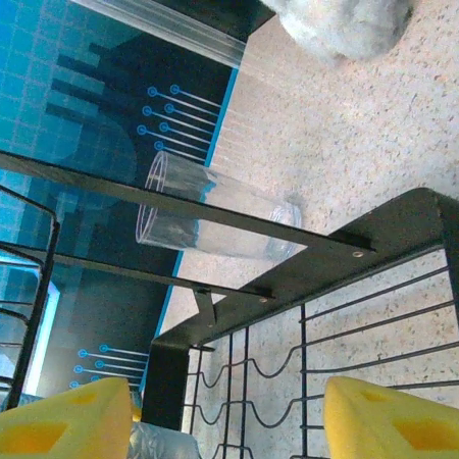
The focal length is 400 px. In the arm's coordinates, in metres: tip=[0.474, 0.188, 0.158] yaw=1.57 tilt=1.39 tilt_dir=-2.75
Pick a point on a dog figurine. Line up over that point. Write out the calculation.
Dog figurine: at (342, 20)
Spot straight below the gripper: right of the image
Error right in the image ≈ 0.011 m (measured in the arm's xy plane; from this camera angle, the point appears left of the landing spot)
Error up in the image ≈ 0.296 m
Image right, in the arm's axes = (cos(yaw), sin(yaw)) = (cos(1.57), sin(1.57)) = (0.001, 1.000)
Image up, in the arm's axes = (-sin(yaw), cos(yaw)) = (-1.000, 0.001)
Move = error right * image right + error up * image up = 0.011 * (0.001, 1.000) + 0.296 * (-1.000, 0.001) = (-0.296, 0.011) m
Goal = tip + move = (0.474, 0.188) + (-0.296, 0.011) = (0.178, 0.199) m
Distance to move = sqrt((-0.296)^2 + 0.011^2) = 0.296 m
Lined up already (within 0.02 m)? 0.296 >= 0.02, so no
